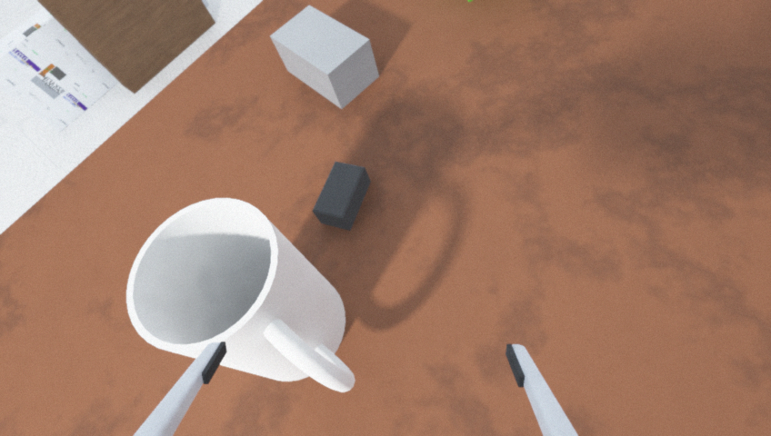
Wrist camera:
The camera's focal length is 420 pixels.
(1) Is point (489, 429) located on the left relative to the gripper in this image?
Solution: No.
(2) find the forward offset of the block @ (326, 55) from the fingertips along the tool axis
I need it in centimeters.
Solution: Roughly 23.9 cm.
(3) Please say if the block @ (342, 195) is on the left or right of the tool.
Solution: Going by the photo, left.
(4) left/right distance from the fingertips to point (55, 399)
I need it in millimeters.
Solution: It's 228 mm left.
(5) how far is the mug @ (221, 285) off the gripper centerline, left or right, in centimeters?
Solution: 9.6 cm left.
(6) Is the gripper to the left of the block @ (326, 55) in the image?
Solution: No.
